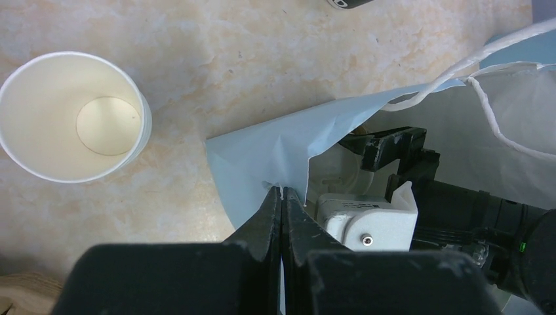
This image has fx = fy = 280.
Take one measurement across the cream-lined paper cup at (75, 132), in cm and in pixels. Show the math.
Physical size ~ 9.0 cm
Edges: (75, 52), (75, 182)
Size in pixels = 182 - 52 = 130 px
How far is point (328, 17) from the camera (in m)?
0.419
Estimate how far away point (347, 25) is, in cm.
43.0
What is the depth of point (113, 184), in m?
0.343
